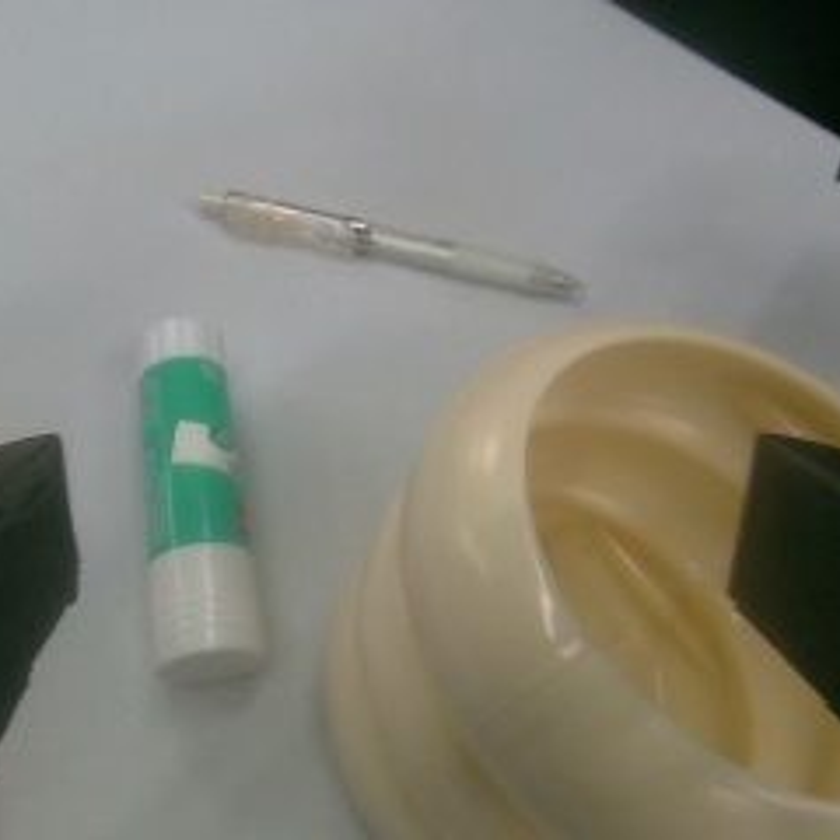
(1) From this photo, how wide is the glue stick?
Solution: 2.3 cm
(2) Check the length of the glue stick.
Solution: 9.8 cm
